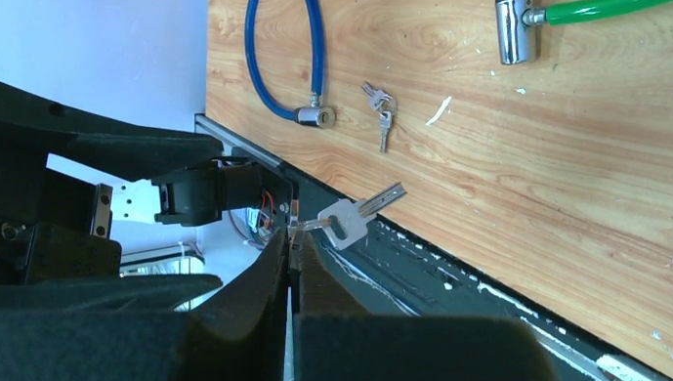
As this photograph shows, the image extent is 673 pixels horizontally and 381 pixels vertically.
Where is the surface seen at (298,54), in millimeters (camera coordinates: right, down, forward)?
(-47, -166, 508)

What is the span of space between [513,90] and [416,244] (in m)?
0.16

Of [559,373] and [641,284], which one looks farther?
[559,373]

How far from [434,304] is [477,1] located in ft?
0.81

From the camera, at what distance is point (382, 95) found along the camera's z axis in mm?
394

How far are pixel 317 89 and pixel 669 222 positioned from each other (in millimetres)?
331

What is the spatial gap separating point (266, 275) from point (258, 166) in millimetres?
510

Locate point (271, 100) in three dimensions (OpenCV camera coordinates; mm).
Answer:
(-89, -122, 562)

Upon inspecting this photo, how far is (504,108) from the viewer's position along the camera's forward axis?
30.2cm

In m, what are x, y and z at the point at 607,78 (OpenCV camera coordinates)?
(0.156, -0.065, 0.248)

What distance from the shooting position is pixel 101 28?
0.69 meters

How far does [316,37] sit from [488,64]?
21.5 centimetres

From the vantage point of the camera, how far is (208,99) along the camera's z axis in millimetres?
774

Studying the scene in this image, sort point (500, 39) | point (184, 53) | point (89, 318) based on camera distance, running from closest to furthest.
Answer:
1. point (89, 318)
2. point (500, 39)
3. point (184, 53)

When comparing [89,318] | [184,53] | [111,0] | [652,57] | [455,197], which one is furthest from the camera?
[184,53]

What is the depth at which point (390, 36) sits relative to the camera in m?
0.38

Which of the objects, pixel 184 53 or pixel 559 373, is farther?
pixel 184 53

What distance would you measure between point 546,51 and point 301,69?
0.30 metres

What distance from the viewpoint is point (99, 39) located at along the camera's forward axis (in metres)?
0.69

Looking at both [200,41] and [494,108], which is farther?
[200,41]

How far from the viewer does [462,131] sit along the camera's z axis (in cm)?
33.2

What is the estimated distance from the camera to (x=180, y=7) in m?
0.74

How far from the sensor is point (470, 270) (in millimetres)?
344
